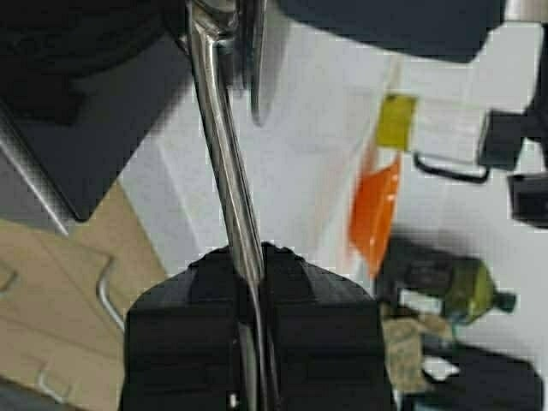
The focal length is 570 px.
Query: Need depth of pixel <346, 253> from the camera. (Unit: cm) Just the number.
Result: 77.5
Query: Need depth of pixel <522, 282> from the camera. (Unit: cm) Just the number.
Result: 127.6
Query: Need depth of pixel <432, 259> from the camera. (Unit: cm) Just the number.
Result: 122.6
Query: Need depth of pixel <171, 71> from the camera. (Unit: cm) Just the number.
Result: 26.9
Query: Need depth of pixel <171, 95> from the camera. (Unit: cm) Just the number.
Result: 27.4
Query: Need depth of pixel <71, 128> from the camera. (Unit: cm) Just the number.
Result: 21.3
